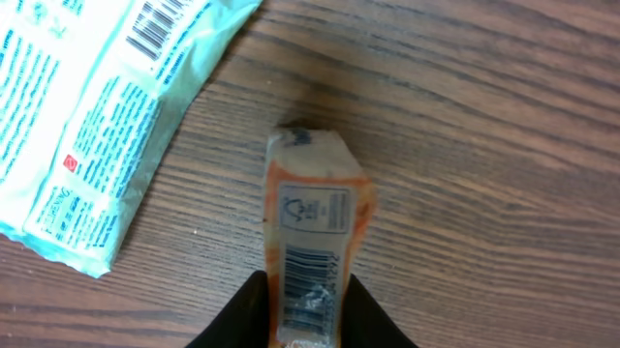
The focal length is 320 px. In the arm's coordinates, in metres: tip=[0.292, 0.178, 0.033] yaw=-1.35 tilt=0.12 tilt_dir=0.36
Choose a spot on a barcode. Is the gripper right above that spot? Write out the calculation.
Barcode: at (311, 266)
Where the gripper would land: (306, 287)
Error right in the image ≈ 0.001 m
Error up in the image ≈ 0.017 m
Image right, in the arm's axes = (cos(yaw), sin(yaw)) = (cos(-1.35), sin(-1.35)) = (0.219, -0.976)
Image up, in the arm's axes = (-sin(yaw), cos(yaw)) = (0.976, 0.219)
Move = error right × image right + error up × image up = 0.001 × (0.219, -0.976) + 0.017 × (0.976, 0.219) = (0.017, 0.003) m
Target = tip + move = (0.292, 0.178) + (0.017, 0.003) = (0.309, 0.181) m
Distance to move = √(0.017² + 0.003²) = 0.017 m
Lined up (within 0.02 m)? 0.017 < 0.02, so yes
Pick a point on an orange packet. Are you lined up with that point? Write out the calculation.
Orange packet: at (320, 188)
Where the gripper would land: (306, 287)
Error right in the image ≈ 0.003 m
Error up in the image ≈ 0.036 m
Image right, in the arm's axes = (cos(yaw), sin(yaw)) = (cos(-1.35), sin(-1.35)) = (0.219, -0.976)
Image up, in the arm's axes = (-sin(yaw), cos(yaw)) = (0.976, 0.219)
Move = error right × image right + error up × image up = 0.003 × (0.219, -0.976) + 0.036 × (0.976, 0.219) = (0.036, 0.005) m
Target = tip + move = (0.292, 0.178) + (0.036, 0.005) = (0.328, 0.183) m
Distance to move = √(0.036² + 0.005²) = 0.036 m
Lined up (within 0.02 m)? 0.036 ≥ 0.02, so no
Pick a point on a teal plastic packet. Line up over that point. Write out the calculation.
Teal plastic packet: at (108, 61)
Where the gripper would land: (306, 287)
Error right in the image ≈ -0.063 m
Error up in the image ≈ 0.065 m
Image right, in the arm's axes = (cos(yaw), sin(yaw)) = (cos(-1.35), sin(-1.35)) = (0.219, -0.976)
Image up, in the arm's axes = (-sin(yaw), cos(yaw)) = (0.976, 0.219)
Move = error right × image right + error up × image up = -0.063 × (0.219, -0.976) + 0.065 × (0.976, 0.219) = (0.050, 0.076) m
Target = tip + move = (0.292, 0.178) + (0.050, 0.076) = (0.342, 0.254) m
Distance to move = √(0.050² + 0.076²) = 0.091 m
Lined up already (within 0.02 m)? 0.091 ≥ 0.02, so no
